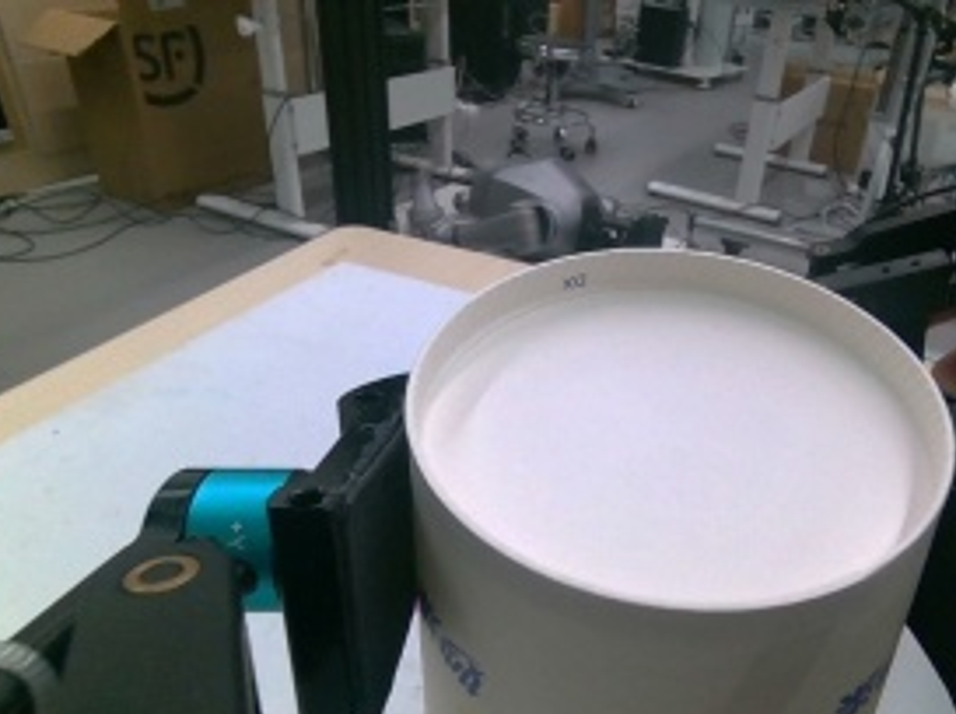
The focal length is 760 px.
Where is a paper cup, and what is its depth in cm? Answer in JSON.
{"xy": [677, 425], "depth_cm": 8.8}
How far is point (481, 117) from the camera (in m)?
3.445
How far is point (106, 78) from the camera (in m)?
2.052
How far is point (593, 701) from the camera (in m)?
0.074
